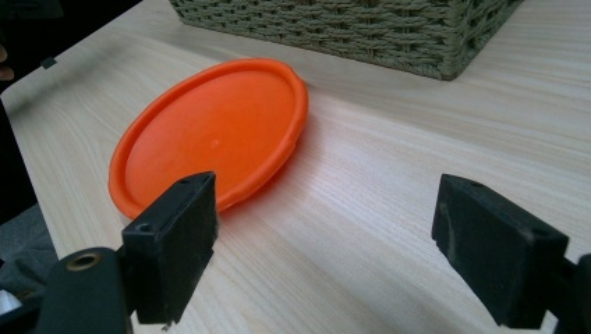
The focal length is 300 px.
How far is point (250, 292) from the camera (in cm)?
15.0
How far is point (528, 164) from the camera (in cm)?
14.6
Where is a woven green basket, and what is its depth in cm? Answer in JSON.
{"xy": [421, 38], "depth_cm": 18.6}
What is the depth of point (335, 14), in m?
0.221
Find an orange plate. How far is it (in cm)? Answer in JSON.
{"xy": [220, 125], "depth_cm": 23.6}
